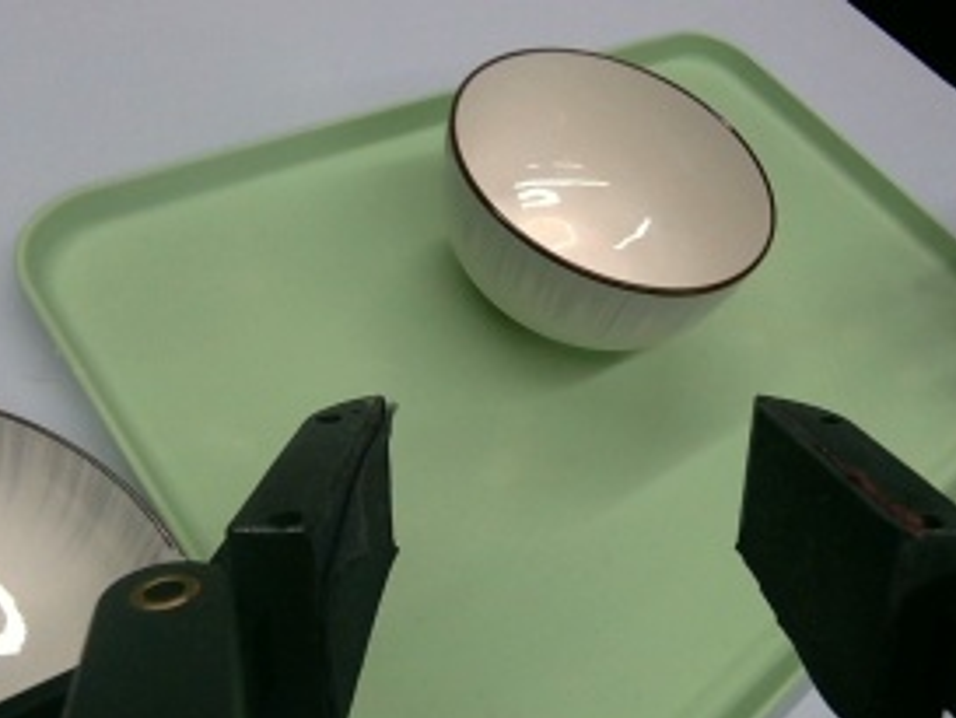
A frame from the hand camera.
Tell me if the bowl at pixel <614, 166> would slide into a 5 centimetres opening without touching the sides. no
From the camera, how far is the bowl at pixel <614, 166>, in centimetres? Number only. 30.0
